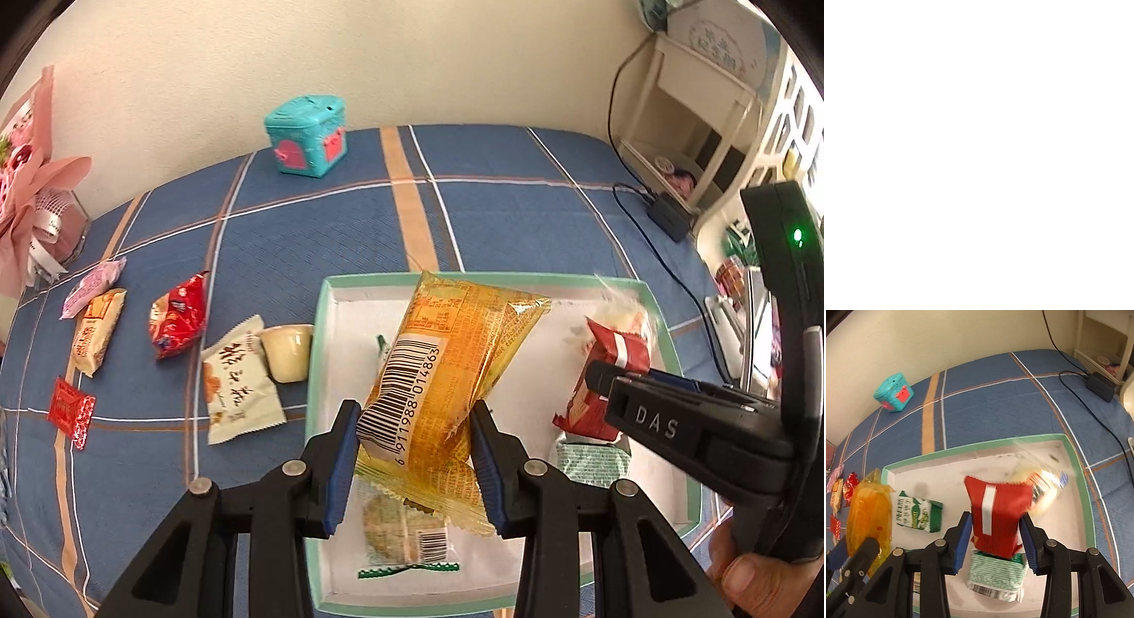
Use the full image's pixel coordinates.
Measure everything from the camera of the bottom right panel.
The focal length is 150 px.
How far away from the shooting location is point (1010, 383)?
0.262 m

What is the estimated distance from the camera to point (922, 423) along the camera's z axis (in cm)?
26.8

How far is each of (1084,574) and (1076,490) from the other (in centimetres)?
12.1

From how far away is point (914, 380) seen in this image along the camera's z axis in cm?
38.5

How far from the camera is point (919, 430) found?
0.262 meters

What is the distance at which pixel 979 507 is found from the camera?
111mm

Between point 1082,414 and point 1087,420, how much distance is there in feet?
0.048

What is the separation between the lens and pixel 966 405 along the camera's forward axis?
0.257 m

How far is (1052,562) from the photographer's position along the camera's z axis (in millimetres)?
55

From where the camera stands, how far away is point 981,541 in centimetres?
12.2

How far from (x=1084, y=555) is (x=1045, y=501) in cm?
7.0

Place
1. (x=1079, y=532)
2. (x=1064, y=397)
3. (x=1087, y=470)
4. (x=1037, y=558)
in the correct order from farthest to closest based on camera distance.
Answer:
(x=1064, y=397)
(x=1087, y=470)
(x=1079, y=532)
(x=1037, y=558)

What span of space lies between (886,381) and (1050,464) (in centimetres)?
40.4

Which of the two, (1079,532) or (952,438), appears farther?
(952,438)

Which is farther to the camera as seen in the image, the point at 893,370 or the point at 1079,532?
the point at 893,370

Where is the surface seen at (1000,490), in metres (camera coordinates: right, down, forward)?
(0.016, 0.021, 0.116)

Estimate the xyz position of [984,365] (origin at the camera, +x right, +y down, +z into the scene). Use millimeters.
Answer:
(3, -261, 321)
